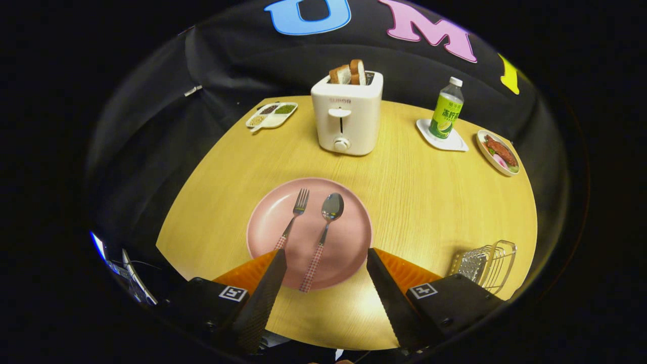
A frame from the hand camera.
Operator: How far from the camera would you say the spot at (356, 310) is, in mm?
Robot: It's roughly 182mm from the lens.
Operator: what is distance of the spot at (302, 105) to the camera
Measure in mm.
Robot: Somewhere near 535mm.
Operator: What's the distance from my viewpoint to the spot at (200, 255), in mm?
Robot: The spot at (200, 255) sits about 248mm away.
